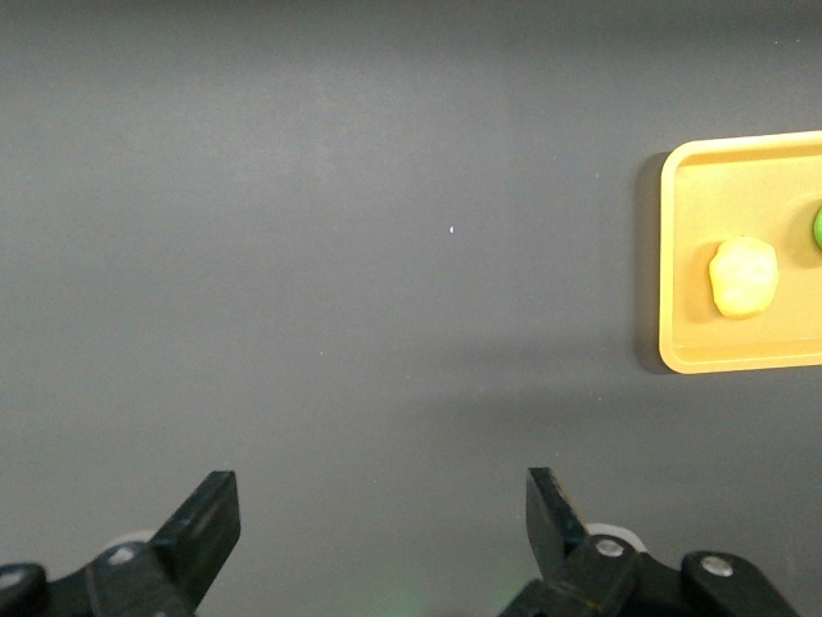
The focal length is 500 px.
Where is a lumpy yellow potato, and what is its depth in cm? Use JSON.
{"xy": [743, 269], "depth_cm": 54.3}
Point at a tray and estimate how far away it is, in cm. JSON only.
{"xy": [754, 187], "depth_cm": 57.0}
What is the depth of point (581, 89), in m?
0.557
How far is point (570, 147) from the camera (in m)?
0.569
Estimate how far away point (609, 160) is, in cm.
57.1
